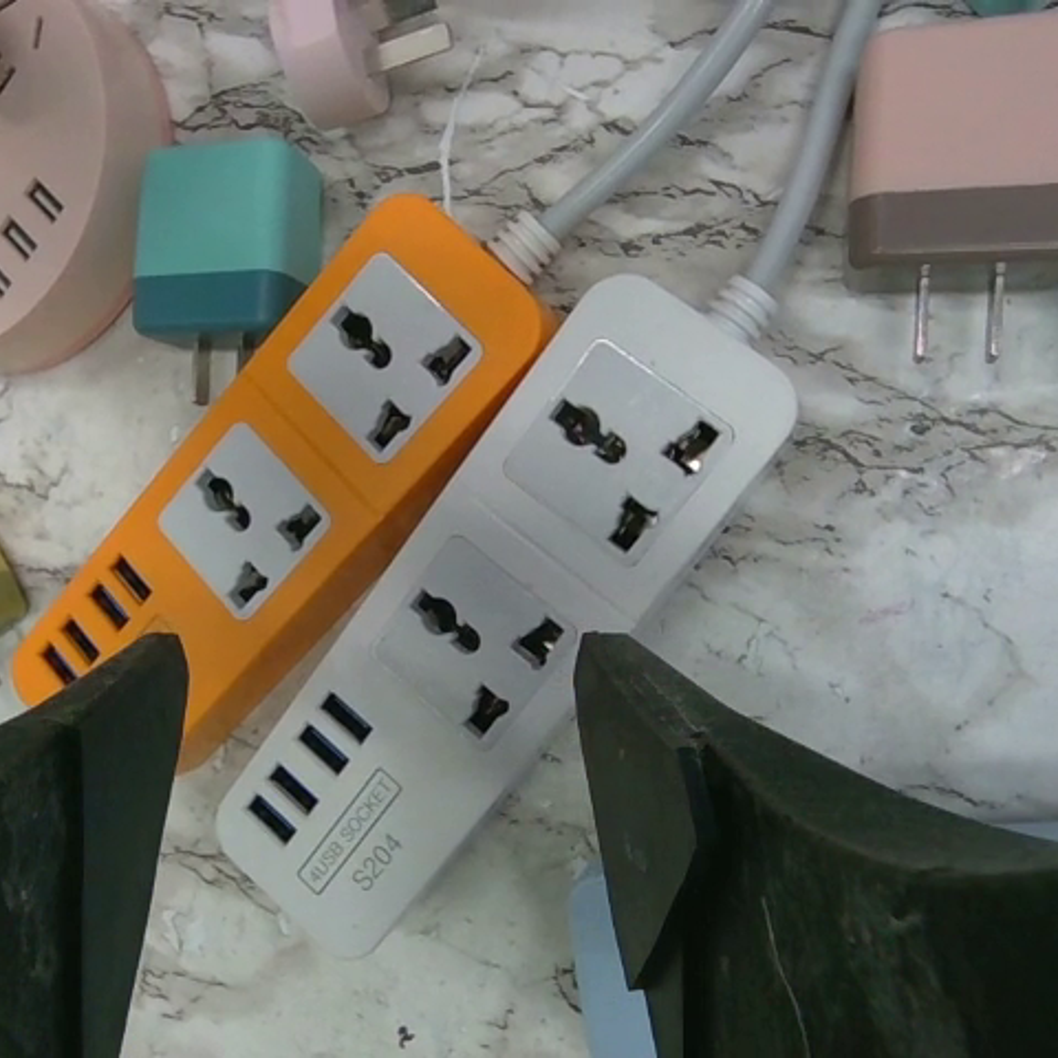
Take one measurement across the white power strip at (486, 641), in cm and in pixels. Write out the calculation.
Physical size ≈ 15.6 cm
Edge pixels: (289, 913), (716, 325)
Size in pixels = √((716 - 289)² + (913 - 325)²) = 727 px
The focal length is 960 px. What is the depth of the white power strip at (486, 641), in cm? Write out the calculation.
Depth = focal length · physical size / size in pixels = 960 · 15.6 / 727 = 20.6 cm
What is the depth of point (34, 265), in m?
0.238
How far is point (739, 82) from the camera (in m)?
0.208
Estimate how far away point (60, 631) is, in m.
0.237
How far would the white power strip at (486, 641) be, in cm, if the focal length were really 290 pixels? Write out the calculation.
Depth = focal length · physical size / size in pixels = 290 · 15.6 / 727 = 6.2 cm
